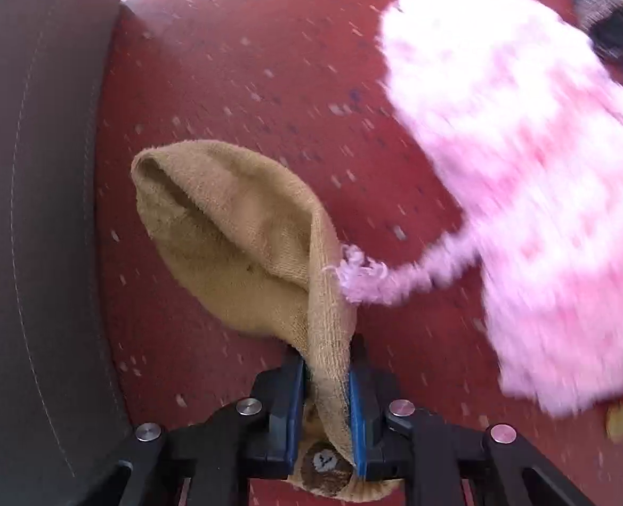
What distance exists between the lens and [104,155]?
0.437 feet

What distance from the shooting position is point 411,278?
12.6 cm

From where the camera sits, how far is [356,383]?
3.41 inches

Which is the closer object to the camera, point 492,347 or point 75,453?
point 75,453

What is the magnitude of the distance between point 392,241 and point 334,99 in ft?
0.220

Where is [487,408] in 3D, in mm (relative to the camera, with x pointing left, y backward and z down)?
(-90, -137, 80)

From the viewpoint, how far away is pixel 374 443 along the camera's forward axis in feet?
0.219

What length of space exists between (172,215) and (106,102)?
0.277ft

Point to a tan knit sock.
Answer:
[239,247]

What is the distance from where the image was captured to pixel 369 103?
0.436ft

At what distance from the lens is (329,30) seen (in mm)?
132

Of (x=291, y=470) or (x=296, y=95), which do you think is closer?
(x=291, y=470)

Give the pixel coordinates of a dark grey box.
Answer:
(4,194)

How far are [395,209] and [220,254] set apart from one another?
7.3 cm

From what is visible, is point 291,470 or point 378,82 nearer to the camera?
point 291,470

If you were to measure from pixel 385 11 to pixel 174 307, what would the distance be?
17.6cm

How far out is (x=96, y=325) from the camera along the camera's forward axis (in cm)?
11.8

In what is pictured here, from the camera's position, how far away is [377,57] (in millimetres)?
132

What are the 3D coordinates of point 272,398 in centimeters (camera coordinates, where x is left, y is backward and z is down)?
(1.1, -8.3, 4.0)
